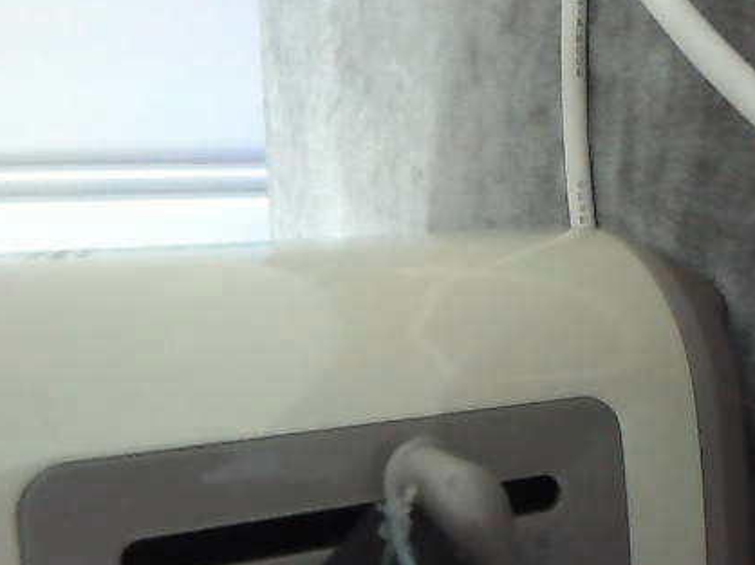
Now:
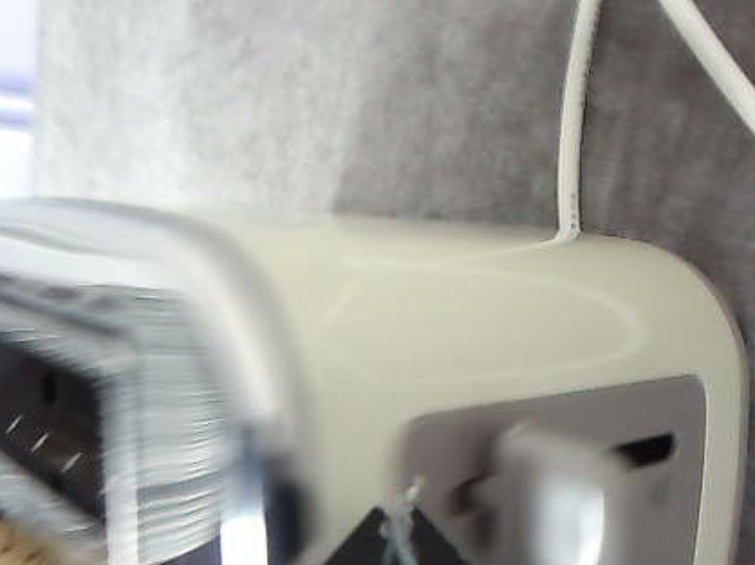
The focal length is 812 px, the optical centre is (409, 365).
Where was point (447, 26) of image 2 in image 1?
[483, 17]
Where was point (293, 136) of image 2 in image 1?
[399, 163]
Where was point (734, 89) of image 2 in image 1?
[659, 16]
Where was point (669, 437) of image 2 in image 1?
[551, 481]
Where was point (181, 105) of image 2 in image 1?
[337, 150]
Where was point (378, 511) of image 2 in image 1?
on the gripper
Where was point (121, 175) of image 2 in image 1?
[312, 225]
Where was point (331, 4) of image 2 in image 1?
[410, 22]
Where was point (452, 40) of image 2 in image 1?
[487, 31]
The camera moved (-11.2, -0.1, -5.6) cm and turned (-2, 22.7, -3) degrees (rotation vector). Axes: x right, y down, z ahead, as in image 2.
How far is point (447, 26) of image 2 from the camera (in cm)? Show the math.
Same point in image 1: (483, 17)
Lens distortion: small
Without the rotation = (483, 17) rotated by (2, -22.7, 3) degrees = (172, -36)
Disparity in x = 172 − 447 = -275 px
Pixels from centre = 172 − 409 = -237 px
Depth = (focal length × move right − pixels from centre × move ahead) / disparity = (812 × (-11.2) − (-237) × (-5.6)) / (-275) = (-9094.4 − 1327.2) / (-275) = -10421.6 / (-275) = 37.9 cm
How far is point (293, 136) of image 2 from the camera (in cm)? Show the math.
Same point in image 1: (399, 163)
Lens distortion: small
Without the rotation = (399, 163) rotated by (2, -22.7, 3) degrees = (69, 104)
Disparity in x = 69 − 293 = -224 px
Pixels from centre = 69 − 409 = -340 px
Depth = (focal length × move right − pixels from centre × move ahead) / disparity = (812 × (-11.2) − (-340) × (-5.6)) / (-224) = (-9094.4 − 1904) / (-224) = -10998.4 / (-224) = 49.1 cm
